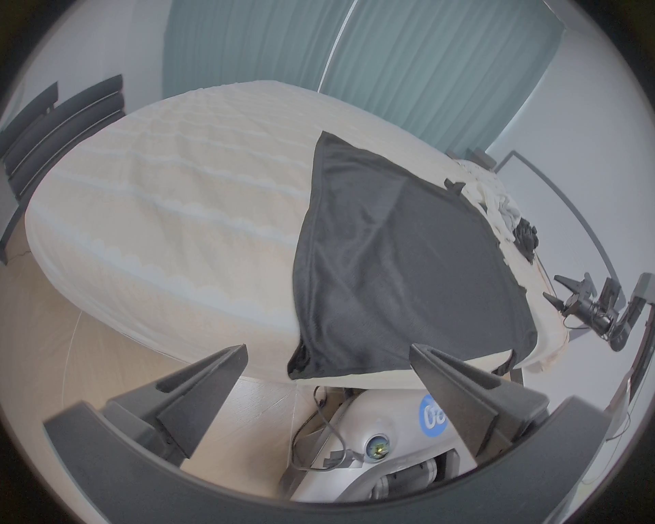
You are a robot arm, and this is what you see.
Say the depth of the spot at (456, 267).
24.2 centimetres
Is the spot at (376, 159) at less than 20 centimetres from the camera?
nope
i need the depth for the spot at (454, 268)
23.5 centimetres
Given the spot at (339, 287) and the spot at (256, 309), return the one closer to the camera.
the spot at (256, 309)
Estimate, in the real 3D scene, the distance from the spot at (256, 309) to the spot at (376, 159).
38.4 centimetres
